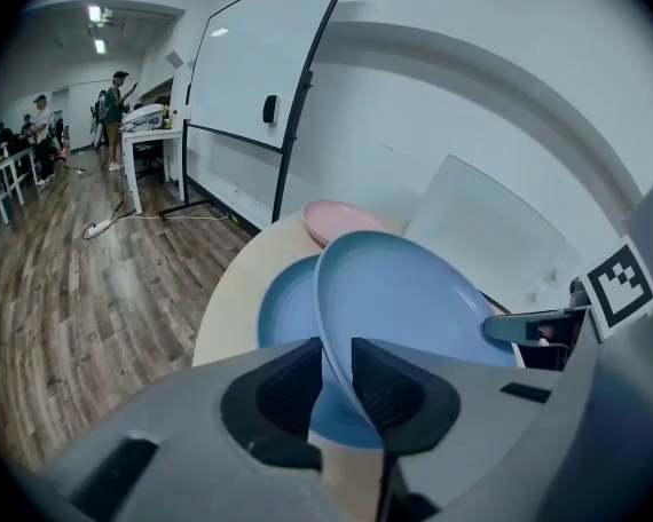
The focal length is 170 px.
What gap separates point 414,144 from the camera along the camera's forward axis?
60.1cm

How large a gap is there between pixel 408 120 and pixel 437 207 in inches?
21.19

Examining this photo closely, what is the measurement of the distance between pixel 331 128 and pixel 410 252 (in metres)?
0.85

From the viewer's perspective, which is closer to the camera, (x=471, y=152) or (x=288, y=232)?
(x=288, y=232)

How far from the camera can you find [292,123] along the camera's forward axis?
1.756ft

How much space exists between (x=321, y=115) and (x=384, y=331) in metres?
1.02

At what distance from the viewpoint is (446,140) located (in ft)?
1.72

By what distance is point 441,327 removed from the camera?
177 millimetres

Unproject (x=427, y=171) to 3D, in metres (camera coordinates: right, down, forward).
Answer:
(0.433, -0.387, 0.619)

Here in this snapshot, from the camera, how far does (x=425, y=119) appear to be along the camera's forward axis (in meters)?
0.53

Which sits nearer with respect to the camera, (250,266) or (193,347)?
(250,266)

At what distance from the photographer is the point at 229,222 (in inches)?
59.53

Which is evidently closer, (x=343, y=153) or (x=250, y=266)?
(x=250, y=266)

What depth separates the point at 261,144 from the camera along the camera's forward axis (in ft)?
2.11

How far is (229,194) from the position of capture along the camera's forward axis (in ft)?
4.63

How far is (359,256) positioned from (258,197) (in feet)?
4.19

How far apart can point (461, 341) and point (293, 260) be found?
265 millimetres

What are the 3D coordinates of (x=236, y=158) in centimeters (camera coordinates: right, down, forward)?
(-73.9, -82.2, 119.6)

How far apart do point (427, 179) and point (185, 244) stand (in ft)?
5.42

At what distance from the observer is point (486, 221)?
289mm

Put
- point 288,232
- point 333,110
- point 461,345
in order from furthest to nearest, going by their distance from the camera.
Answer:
point 333,110 > point 288,232 > point 461,345

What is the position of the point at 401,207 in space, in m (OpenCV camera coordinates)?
(0.351, -0.250, 0.747)

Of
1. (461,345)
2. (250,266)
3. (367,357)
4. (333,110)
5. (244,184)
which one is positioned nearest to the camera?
(367,357)
